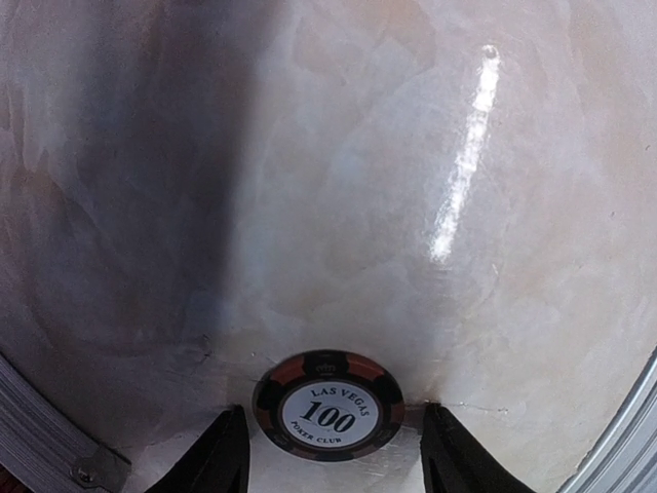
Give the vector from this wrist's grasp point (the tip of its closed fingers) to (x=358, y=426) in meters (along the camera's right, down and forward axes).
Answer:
(0.007, -0.001, -0.003)

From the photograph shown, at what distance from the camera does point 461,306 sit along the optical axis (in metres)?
0.08

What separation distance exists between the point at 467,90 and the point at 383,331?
0.06 metres

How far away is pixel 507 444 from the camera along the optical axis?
9.9cm

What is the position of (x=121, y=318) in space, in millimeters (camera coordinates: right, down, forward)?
(-56, 19, 85)

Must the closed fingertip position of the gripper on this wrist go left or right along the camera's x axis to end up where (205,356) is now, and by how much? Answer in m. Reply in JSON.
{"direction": "left", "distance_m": 0.034}

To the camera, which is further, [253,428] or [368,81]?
[253,428]

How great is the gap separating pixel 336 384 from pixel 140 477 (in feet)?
0.30

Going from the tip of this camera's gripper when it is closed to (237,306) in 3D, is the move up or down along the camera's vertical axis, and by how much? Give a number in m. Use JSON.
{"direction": "up", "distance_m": 0.037}

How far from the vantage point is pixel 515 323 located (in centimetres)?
8.6

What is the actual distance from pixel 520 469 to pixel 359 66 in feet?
0.46

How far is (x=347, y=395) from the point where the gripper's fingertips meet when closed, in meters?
0.01

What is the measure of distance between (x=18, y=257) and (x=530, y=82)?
0.14 meters

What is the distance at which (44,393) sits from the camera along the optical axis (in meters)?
0.10

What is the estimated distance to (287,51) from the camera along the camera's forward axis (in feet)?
0.22

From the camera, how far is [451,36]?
6.6 cm

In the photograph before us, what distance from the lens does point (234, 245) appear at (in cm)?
8.0

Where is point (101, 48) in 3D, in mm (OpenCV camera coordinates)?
(-54, -47, 65)

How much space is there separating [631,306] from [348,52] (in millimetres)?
110

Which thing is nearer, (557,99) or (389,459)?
(557,99)

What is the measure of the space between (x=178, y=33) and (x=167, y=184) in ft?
0.11

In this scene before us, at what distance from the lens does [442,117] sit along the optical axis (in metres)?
0.07

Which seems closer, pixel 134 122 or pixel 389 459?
pixel 134 122

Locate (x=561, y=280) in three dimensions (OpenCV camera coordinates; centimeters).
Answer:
(6.1, 0.9, 8.2)

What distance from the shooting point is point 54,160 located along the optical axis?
7.3 centimetres
